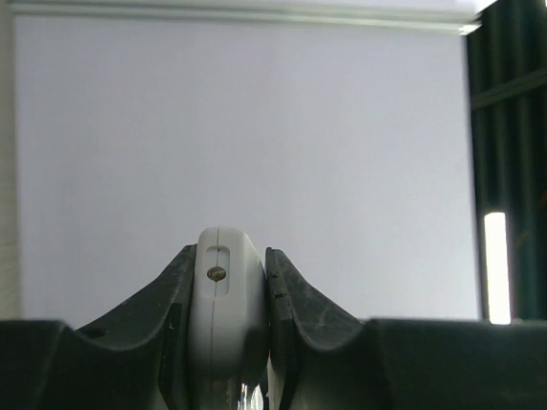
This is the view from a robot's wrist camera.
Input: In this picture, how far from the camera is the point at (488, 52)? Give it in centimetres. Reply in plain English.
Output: The distance between the lens and the point at (488, 52) is 245.6 centimetres.
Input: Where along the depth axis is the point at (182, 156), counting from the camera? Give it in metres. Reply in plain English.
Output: Seen from the camera, the point at (182, 156) lies at a depth of 0.777 metres.
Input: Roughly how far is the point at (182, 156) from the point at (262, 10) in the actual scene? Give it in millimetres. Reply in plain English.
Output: Straight-line distance, the point at (182, 156) to the point at (262, 10): 329 millimetres.
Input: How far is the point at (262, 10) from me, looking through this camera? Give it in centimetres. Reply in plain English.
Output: The estimated depth of the point at (262, 10) from the camera is 81.0 centimetres.
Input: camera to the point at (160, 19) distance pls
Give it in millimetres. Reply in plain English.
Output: The range from the camera to the point at (160, 19) is 771 millimetres.
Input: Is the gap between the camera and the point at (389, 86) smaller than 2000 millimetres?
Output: yes
